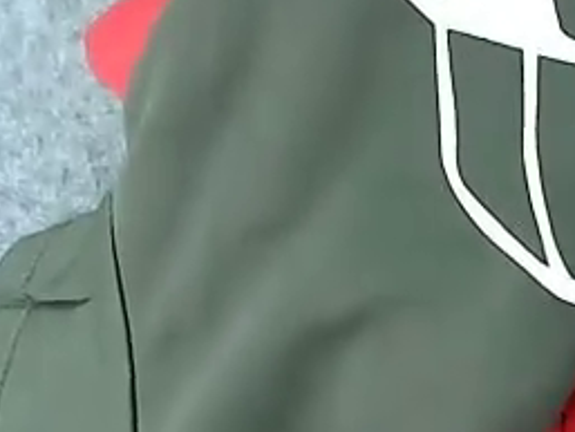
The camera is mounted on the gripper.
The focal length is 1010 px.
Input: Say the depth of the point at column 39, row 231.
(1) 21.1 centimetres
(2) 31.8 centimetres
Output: 2
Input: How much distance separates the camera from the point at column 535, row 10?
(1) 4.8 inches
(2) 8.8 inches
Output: 2
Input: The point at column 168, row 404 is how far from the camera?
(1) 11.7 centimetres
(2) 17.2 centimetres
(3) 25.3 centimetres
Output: 3
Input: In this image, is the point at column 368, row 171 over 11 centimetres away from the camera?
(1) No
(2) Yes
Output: 2
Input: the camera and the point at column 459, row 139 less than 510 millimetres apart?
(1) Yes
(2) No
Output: 1
